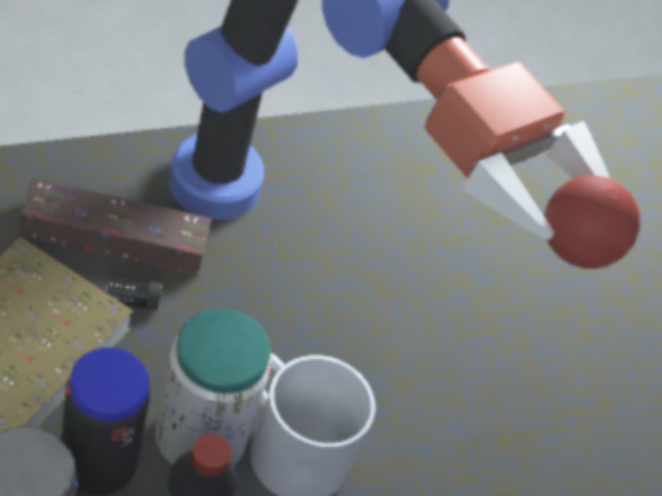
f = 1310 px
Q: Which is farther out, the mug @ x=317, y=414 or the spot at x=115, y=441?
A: The mug @ x=317, y=414, it's more distant.
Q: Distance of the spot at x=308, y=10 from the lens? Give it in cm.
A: The camera is 285.0 centimetres from the spot at x=308, y=10.
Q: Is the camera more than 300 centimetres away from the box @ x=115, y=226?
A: no
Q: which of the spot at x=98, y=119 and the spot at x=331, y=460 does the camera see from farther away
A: The spot at x=98, y=119 is farther.
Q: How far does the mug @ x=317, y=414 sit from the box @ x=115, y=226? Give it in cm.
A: About 26.5 centimetres, straight-line.
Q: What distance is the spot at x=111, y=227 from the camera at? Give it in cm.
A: It's 123.7 centimetres away.
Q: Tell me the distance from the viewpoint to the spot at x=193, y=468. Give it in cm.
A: It's 98.7 centimetres away.
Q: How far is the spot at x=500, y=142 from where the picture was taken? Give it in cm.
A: Maybe 98.4 centimetres.
